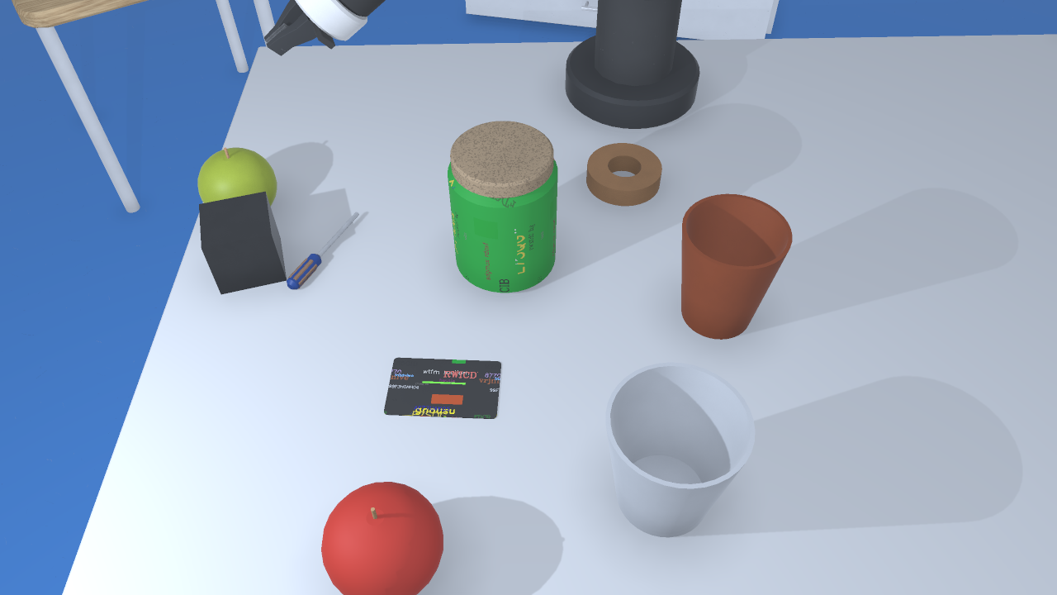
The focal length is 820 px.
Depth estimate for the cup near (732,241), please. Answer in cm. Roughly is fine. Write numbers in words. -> Sixty-seven centimetres
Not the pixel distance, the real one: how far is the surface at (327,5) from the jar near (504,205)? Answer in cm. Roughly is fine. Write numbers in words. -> Twenty-seven centimetres
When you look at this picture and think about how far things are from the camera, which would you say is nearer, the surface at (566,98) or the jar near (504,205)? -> The jar near (504,205)
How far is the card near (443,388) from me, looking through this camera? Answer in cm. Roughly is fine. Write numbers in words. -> Sixty-four centimetres
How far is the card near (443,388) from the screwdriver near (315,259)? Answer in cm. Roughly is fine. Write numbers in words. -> Eighteen centimetres
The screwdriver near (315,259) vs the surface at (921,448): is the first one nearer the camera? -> No
